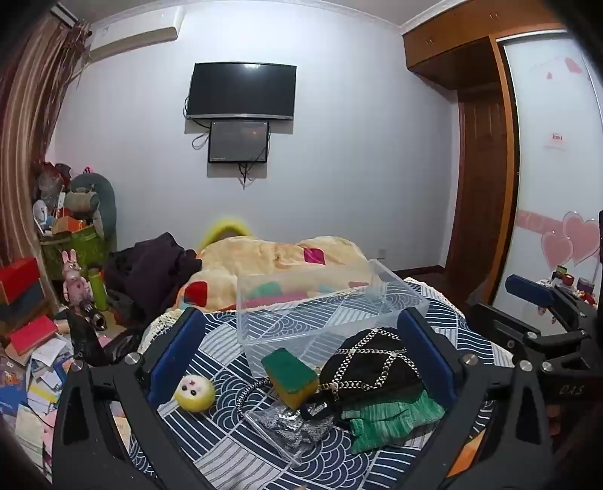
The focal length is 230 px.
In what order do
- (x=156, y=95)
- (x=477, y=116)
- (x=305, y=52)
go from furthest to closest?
(x=477, y=116) > (x=305, y=52) > (x=156, y=95)

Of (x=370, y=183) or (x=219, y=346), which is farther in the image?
(x=370, y=183)

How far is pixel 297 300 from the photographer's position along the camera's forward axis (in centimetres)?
42.5

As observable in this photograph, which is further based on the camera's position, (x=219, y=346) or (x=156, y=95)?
(x=156, y=95)

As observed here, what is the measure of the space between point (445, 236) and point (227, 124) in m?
2.344

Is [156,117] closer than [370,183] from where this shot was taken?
Yes

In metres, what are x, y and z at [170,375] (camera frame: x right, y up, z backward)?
(-0.051, -0.051, -0.069)

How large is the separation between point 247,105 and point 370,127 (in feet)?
3.215

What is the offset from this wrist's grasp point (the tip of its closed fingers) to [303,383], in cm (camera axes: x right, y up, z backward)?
(0.2, -9.9, -6.3)

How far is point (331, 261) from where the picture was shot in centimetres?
90.8

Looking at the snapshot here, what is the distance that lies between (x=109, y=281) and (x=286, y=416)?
0.858 metres

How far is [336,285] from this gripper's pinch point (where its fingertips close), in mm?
315

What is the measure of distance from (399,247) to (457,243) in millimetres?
711

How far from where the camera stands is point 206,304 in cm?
63.7

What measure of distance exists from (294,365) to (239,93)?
159.8 cm

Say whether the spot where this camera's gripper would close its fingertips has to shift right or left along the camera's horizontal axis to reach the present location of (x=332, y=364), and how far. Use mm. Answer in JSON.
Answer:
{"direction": "right", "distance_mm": 34}

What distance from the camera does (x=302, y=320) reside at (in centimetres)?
37.6

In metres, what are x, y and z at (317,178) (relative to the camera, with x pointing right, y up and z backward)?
(0.116, 0.484, -1.661)

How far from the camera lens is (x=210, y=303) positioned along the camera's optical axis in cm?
64.1

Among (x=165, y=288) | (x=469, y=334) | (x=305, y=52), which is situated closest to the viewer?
(x=469, y=334)

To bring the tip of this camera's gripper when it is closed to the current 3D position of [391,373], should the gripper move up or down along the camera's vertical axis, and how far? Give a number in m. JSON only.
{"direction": "down", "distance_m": 0.089}

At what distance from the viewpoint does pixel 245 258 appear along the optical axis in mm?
828

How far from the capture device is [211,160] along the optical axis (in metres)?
1.362

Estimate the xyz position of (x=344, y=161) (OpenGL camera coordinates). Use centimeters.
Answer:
(32.5, 62.7, -167.7)

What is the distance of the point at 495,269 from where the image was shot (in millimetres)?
1055

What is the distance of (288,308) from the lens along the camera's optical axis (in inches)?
16.20

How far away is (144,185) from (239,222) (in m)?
0.772
